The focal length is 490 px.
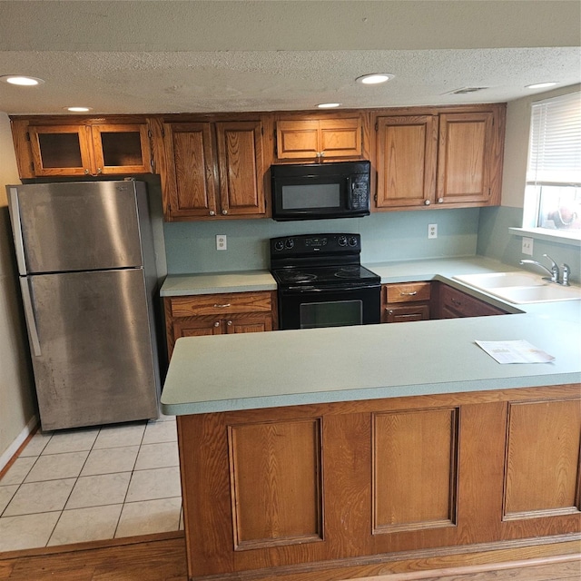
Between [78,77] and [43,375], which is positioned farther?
[43,375]

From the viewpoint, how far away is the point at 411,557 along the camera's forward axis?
1852 millimetres

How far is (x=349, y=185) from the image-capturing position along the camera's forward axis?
3443mm

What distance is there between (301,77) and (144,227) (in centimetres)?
149

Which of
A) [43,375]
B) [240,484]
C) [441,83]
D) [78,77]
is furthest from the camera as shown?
[43,375]

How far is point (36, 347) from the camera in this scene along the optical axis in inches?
118

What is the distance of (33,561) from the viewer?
2.05m

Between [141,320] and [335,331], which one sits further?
[141,320]

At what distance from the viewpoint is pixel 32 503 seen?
2.47m

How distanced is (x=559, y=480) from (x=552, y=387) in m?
0.40

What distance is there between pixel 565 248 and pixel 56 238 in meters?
3.09

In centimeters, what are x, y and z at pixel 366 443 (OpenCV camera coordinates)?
(27, 55, 174)

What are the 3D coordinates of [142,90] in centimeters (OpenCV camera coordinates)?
(-73, -99, 240)

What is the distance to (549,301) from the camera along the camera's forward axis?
264 centimetres

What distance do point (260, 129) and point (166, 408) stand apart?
239 centimetres

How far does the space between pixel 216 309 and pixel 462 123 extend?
2.21 metres

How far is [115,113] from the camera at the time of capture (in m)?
3.17

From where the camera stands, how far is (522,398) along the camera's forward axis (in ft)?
5.77

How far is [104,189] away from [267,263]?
4.62 feet

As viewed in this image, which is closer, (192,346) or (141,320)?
(192,346)

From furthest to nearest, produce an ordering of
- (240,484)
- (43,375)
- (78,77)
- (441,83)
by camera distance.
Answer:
(43,375) > (441,83) > (78,77) > (240,484)

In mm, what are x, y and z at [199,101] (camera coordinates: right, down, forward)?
(-530, -1100, 2822)

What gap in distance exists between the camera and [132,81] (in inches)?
85.6
